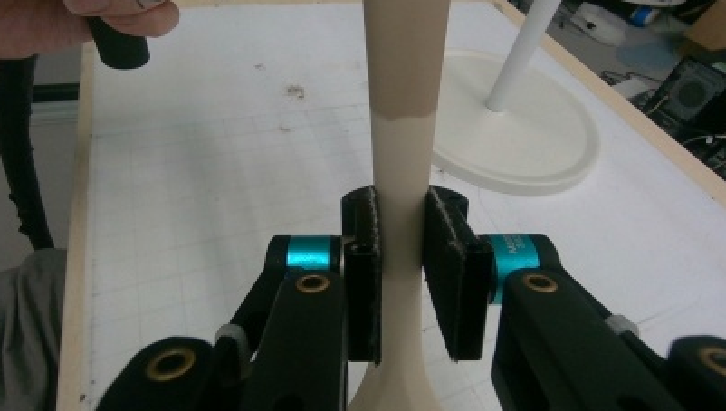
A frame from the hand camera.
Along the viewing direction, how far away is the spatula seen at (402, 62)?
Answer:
7.7 centimeters.
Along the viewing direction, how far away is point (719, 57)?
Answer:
138.8 centimeters.
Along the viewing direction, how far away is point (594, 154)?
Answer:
36.1 centimeters.
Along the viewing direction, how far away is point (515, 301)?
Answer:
6.7 centimeters.
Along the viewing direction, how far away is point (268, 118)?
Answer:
34.1 centimeters.
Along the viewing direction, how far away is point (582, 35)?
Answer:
238.2 centimeters.
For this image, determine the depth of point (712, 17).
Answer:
214.2 centimeters.
